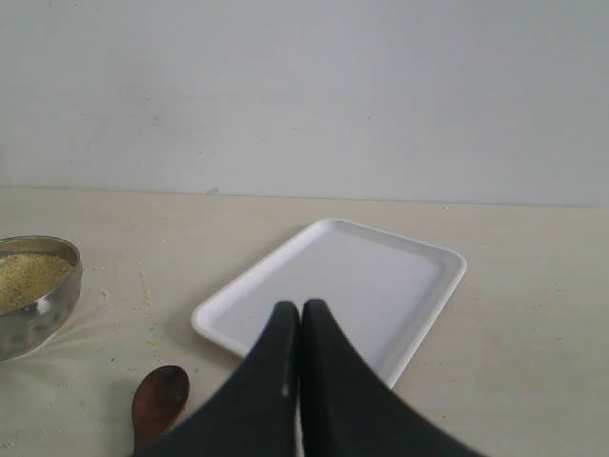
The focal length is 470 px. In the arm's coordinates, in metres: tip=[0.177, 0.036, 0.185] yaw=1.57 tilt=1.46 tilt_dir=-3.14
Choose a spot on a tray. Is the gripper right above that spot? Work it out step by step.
Tray: at (385, 285)
Spot straight below the gripper: below the image
Offset right in the image ≈ 0.087 m
Offset up in the image ≈ 0.315 m
Image right, in the arm's axes = (cos(yaw), sin(yaw)) = (cos(1.57), sin(1.57)) = (0.001, 1.000)
Image up, in the arm's axes = (-sin(yaw), cos(yaw)) = (-1.000, 0.001)
Move = offset right × image right + offset up × image up = 0.087 × (0.001, 1.000) + 0.315 × (-1.000, 0.001) = (-0.315, 0.087) m
New position = tip + move = (0.177, 0.036) + (-0.315, 0.087) = (-0.138, 0.123) m
Distance to move = √((-0.315)² + 0.087²) = 0.327 m
Lined up (within 0.02 m)? 0.327 ≥ 0.02, so no
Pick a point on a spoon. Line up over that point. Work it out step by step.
Spoon: at (162, 395)
Spot straight below the gripper: below the image
Offset right in the image ≈ -0.109 m
Offset up in the image ≈ 0.162 m
Image right, in the arm's axes = (cos(yaw), sin(yaw)) = (cos(1.57), sin(1.57)) = (0.001, 1.000)
Image up, in the arm's axes = (-sin(yaw), cos(yaw)) = (-1.000, 0.001)
Move = offset right × image right + offset up × image up = -0.109 × (0.001, 1.000) + 0.162 × (-1.000, 0.001) = (-0.162, -0.109) m
New position = tip + move = (0.177, 0.036) + (-0.162, -0.109) = (0.015, -0.073) m
Distance to move = √((-0.162)² + (-0.109)²) = 0.195 m
Lined up already (within 0.02 m)? 0.195 ≥ 0.02, so no
